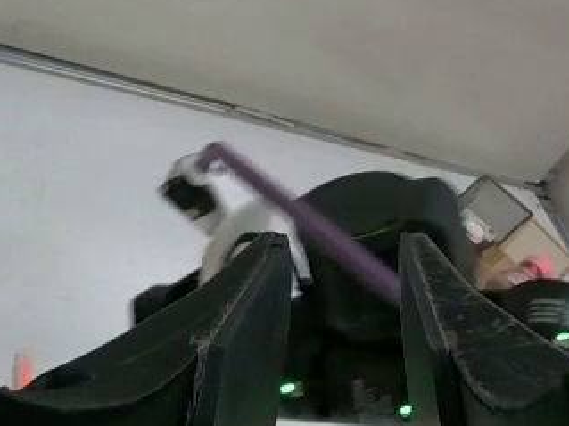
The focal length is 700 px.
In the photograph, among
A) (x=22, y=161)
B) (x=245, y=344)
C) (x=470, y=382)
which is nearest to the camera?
(x=470, y=382)

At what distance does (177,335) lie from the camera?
9.2cm

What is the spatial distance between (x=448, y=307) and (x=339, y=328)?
0.666 ft

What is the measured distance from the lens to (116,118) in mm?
724

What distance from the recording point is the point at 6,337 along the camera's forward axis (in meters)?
0.51

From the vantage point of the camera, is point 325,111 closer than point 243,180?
No

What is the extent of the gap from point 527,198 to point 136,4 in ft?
2.06

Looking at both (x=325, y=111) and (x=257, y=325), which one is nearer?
(x=257, y=325)

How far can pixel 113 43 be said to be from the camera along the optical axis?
74.9 cm

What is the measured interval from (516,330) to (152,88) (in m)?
0.73

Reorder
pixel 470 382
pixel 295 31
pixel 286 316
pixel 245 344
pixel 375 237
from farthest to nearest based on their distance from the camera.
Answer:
pixel 295 31
pixel 375 237
pixel 286 316
pixel 245 344
pixel 470 382

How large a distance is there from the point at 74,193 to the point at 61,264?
8.1cm

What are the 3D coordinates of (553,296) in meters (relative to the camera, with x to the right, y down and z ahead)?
(0.124, 0.039, 0.311)

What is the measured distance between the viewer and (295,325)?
326mm

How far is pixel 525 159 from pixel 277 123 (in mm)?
429

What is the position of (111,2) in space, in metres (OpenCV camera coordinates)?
(-0.172, -0.212, 0.713)

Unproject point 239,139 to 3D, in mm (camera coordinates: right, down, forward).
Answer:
(-49, -83, 797)

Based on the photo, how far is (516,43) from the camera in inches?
34.23

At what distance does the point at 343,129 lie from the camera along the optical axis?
91.4 centimetres

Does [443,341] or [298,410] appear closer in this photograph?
[443,341]

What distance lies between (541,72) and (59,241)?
0.66 metres

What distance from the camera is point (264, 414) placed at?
4.86 inches

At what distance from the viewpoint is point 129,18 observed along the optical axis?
2.399 ft
